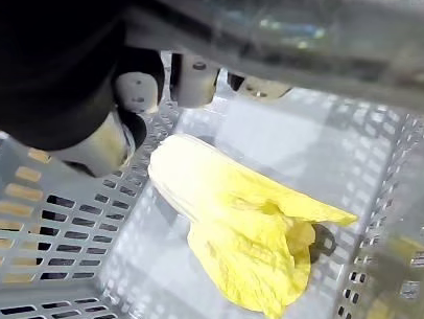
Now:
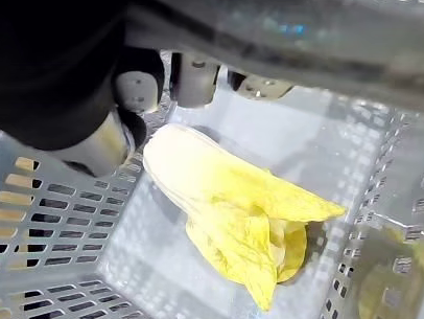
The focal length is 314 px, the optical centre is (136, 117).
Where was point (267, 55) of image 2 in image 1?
on the gripper
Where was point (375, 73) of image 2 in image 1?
on the gripper
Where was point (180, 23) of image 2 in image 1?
on the gripper
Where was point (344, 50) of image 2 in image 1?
on the gripper
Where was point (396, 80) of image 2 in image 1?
on the gripper
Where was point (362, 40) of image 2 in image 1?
on the gripper
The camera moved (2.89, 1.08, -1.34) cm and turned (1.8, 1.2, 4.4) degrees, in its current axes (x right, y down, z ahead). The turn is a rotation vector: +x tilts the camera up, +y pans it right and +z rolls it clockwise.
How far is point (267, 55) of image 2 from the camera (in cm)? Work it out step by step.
Same point in image 1: it moves with the camera, so can't triangulate
Estimated depth ≈ 5.4 cm
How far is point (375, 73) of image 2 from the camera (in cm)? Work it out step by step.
Same point in image 1: it moves with the camera, so can't triangulate
Estimated depth ≈ 4.7 cm
